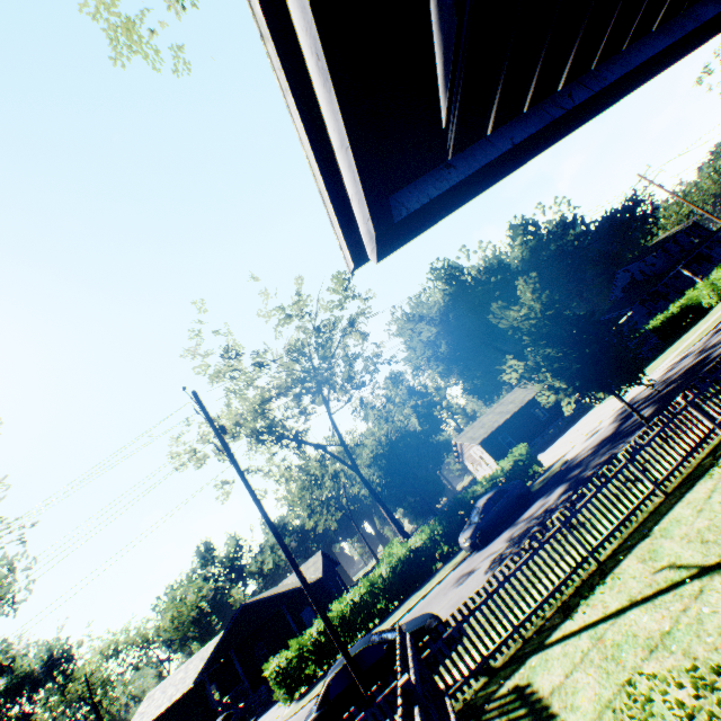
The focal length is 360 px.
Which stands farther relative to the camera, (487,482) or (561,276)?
(561,276)

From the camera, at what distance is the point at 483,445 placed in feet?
127

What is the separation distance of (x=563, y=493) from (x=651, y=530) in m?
8.69

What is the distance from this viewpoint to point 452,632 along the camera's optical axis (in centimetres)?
824

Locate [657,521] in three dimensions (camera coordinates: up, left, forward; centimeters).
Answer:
(-366, -677, 823)

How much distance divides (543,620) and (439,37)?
34.7ft

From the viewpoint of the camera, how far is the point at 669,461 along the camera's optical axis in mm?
9383

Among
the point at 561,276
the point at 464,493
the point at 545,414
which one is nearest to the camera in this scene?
the point at 464,493

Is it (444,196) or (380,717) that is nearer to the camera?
(444,196)

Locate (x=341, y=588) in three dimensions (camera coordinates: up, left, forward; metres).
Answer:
(-25.21, 2.05, 39.84)

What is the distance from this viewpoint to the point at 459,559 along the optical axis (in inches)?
789

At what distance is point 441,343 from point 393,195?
66283 millimetres

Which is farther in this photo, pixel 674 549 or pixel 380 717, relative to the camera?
pixel 380 717

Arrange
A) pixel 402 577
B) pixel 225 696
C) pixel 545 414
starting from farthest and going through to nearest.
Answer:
pixel 545 414, pixel 225 696, pixel 402 577

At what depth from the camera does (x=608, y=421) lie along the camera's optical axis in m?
22.6

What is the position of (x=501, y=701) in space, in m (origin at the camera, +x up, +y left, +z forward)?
(-6.42, -2.66, 6.79)

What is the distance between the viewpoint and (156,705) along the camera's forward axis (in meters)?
32.3

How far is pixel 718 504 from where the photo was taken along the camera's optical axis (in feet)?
23.3

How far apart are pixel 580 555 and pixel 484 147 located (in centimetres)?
1019

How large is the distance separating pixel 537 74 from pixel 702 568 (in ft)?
26.2

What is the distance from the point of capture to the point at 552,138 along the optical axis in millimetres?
1829

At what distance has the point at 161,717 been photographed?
103ft

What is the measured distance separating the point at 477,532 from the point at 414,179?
20793mm
